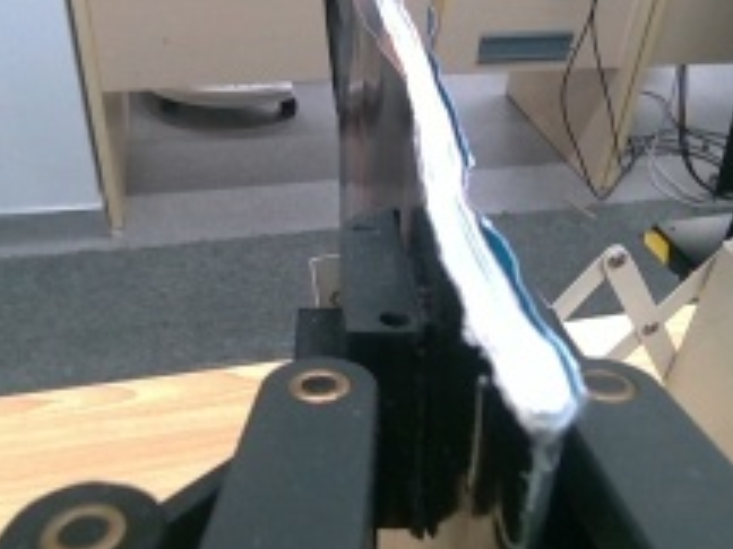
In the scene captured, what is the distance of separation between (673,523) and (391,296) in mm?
40

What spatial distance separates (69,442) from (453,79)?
6.956 feet

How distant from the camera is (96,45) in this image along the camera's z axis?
1378 millimetres

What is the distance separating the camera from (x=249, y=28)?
56.32 inches

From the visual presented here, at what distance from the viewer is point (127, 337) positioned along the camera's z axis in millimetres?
1402

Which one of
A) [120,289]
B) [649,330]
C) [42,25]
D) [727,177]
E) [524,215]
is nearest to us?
[649,330]

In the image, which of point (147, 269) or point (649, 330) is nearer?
point (649, 330)

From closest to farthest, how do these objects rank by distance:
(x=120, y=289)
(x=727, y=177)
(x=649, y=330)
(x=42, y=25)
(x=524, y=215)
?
1. (x=649, y=330)
2. (x=42, y=25)
3. (x=120, y=289)
4. (x=727, y=177)
5. (x=524, y=215)

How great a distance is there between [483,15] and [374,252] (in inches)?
61.19

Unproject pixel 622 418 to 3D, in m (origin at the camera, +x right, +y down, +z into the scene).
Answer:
(0.023, 0.013, 0.069)

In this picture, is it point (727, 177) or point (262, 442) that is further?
point (727, 177)

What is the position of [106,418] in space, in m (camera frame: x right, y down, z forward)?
(-0.156, 0.086, 0.442)

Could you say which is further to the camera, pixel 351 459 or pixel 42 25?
pixel 42 25

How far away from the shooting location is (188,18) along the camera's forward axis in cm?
138.6

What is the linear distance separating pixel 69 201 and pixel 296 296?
1.776ft

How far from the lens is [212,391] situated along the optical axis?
0.465 meters

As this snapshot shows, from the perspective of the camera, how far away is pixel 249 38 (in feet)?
4.741

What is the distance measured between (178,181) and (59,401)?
4.714ft

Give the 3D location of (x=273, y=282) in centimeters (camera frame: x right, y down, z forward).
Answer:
(-19.7, 1.6, 154.7)

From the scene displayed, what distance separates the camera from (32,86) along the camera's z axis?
1384 mm

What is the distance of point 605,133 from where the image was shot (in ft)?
5.999

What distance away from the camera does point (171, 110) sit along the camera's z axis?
2107mm

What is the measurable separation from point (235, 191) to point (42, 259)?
47.8 cm
